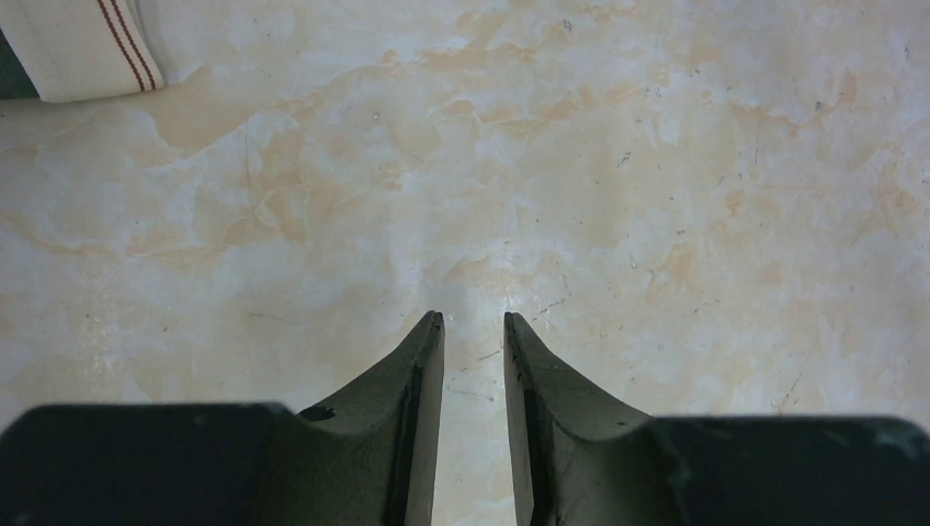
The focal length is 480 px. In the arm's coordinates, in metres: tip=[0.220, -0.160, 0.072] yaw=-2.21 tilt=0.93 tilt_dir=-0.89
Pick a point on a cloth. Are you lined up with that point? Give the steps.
Cloth: pixel (76, 37)
Going straight down, the gripper lands at: (428, 310)
Error right in the picture ~ -0.121 m
Error up in the picture ~ 0.091 m
Picture right, in the arm's axes = (cos(yaw), sin(yaw)) = (cos(-2.21), sin(-2.21)) = (-0.597, -0.803)
Picture up, in the arm's axes = (-sin(yaw), cos(yaw)) = (0.803, -0.597)
Move = error right * picture right + error up * picture up = -0.121 * (-0.597, -0.803) + 0.091 * (0.803, -0.597) = (0.145, 0.043) m
New position = tip + move = (0.220, -0.160) + (0.145, 0.043) = (0.365, -0.117) m
Length of the move = sqrt(0.145**2 + 0.043**2) = 0.151 m
Lined up (within 0.02 m)? 0.151 >= 0.02, so no
